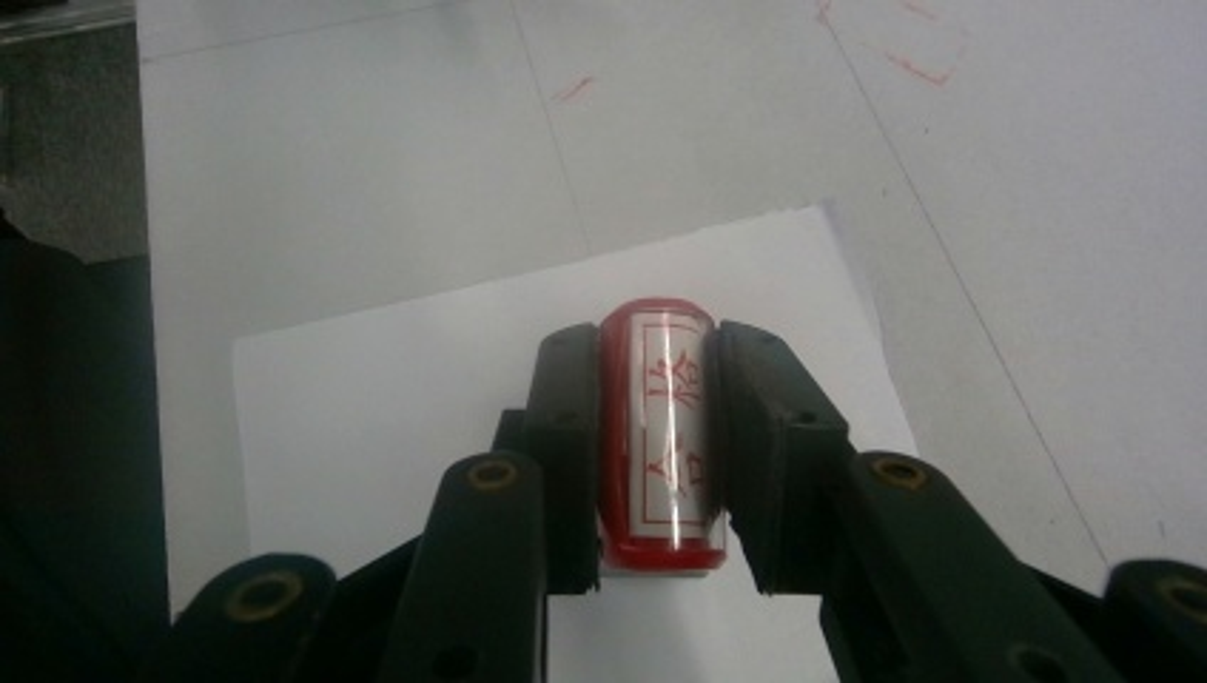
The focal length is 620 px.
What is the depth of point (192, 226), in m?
0.158
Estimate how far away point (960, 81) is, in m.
0.184
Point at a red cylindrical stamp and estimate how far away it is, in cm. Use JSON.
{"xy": [659, 502], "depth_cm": 8.6}
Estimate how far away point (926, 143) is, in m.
0.176
